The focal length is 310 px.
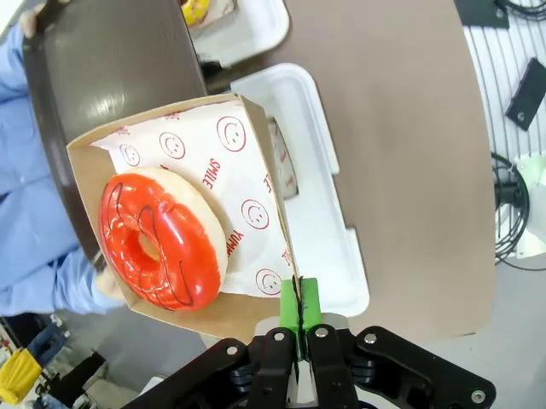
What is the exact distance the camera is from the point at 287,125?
18.82 inches

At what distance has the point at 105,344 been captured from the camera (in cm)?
295.0

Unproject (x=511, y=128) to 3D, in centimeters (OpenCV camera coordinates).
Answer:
(48.5, -16.3, 47.9)

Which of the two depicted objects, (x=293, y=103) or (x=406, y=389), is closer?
(x=406, y=389)

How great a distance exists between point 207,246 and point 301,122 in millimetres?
359

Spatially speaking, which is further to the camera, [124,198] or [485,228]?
[485,228]

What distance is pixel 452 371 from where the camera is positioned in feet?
0.247

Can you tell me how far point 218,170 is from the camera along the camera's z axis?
160 mm

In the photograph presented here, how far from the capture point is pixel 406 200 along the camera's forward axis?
1.556 feet

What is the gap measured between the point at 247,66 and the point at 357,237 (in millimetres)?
341

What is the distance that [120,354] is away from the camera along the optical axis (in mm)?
2890

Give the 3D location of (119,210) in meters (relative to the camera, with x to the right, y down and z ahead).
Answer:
(-0.088, 0.001, 0.164)

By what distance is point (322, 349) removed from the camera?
9.3 centimetres

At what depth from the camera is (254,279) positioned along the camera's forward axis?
19.6cm

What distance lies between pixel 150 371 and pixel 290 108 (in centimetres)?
328.6

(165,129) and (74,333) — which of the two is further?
(74,333)

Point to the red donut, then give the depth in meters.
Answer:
(163, 243), 0.152 meters

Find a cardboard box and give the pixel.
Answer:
(248, 163)

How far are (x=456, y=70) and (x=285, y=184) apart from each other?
335 mm
